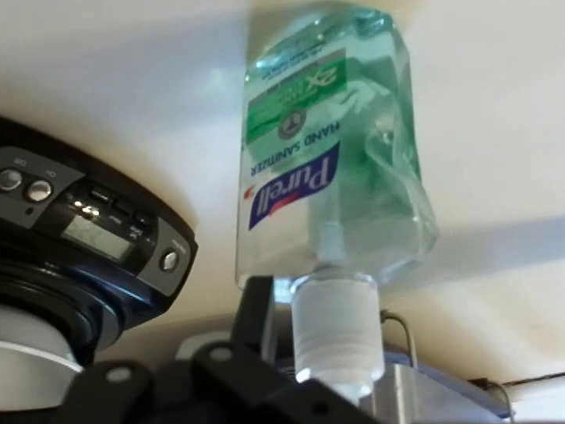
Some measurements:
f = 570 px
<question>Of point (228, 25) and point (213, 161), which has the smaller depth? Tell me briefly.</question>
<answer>That's point (228, 25).</answer>
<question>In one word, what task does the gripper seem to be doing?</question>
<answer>Grasping</answer>
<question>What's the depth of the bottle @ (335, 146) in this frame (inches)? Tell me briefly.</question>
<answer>About 7.1 inches from the camera.</answer>
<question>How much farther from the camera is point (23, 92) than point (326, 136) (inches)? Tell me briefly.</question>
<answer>Estimated 3.2 inches.</answer>
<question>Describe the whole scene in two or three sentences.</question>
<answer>A clear, greenish Purell hand sanitizer bottle appears upside down against a pale surface, with its white cap pointing towards the bottom of the photo. On the left is part of a black appliance with silver buttons and a small display. Dark gripper parts show along the bottom edge, with a metallic object partly hidden behind them.</answer>
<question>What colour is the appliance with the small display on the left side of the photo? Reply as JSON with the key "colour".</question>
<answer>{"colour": "black"}</answer>
